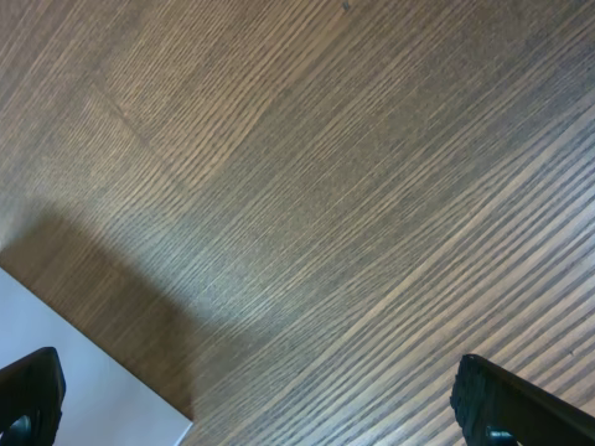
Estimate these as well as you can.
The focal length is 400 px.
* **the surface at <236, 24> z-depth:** 22.9 cm
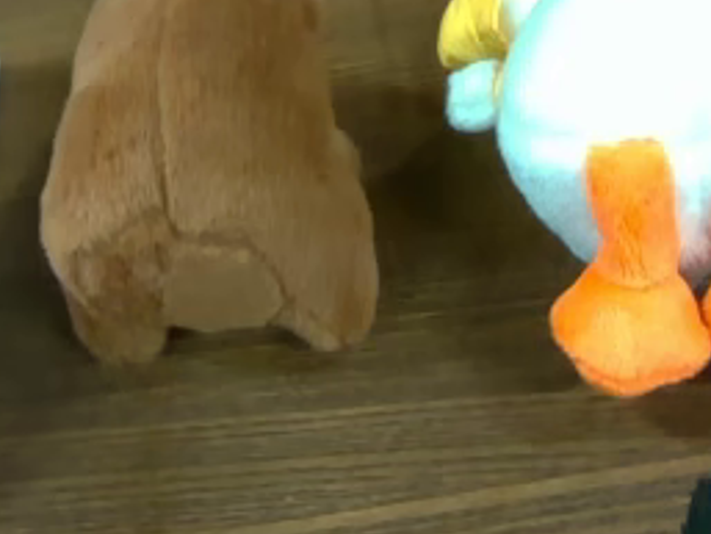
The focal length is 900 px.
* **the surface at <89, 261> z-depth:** 19.7 cm
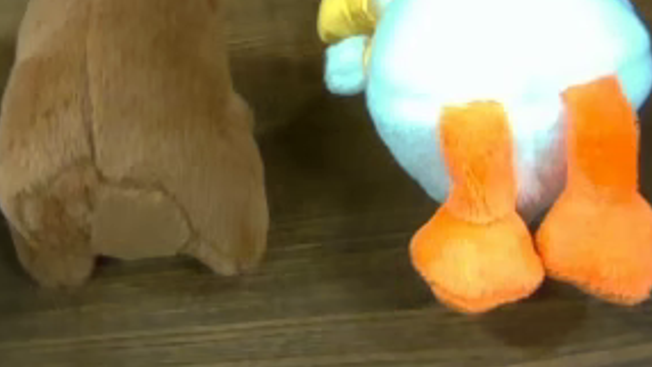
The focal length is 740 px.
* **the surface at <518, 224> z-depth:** 19.8 cm
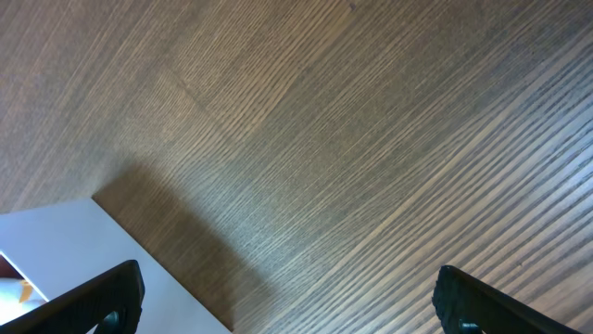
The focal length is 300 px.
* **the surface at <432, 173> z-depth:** 21.3 cm
